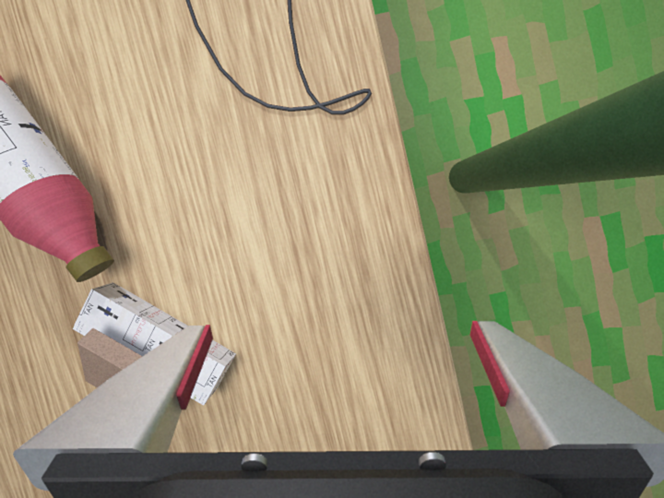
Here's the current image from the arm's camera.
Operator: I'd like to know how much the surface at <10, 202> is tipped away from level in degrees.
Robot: approximately 0°
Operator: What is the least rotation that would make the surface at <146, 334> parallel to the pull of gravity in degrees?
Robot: approximately 90°
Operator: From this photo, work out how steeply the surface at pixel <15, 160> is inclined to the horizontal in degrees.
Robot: approximately 37°
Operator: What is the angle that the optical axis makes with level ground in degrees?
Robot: approximately 82°
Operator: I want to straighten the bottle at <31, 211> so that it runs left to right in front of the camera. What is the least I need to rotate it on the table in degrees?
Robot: approximately 54°
